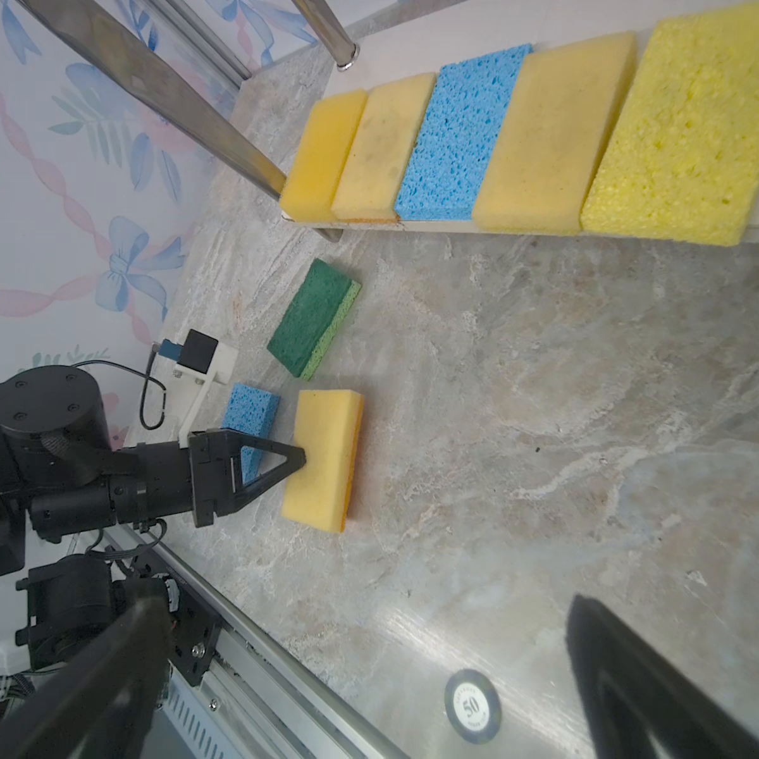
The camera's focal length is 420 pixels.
If columns are counted from the image's left edge, is the blue sponge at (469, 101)'s column number minus the green scourer's positive or negative?
A. negative
B. positive
B
If the green scourer and the blue sponge swapped places, which way would the green scourer have to move across the image, right or left?
A. left
B. right
B
If the photo is rotated 90 degrees clockwise, which ends up farther right: the green scourer or the blue sponge?
A. the green scourer
B. the blue sponge
B
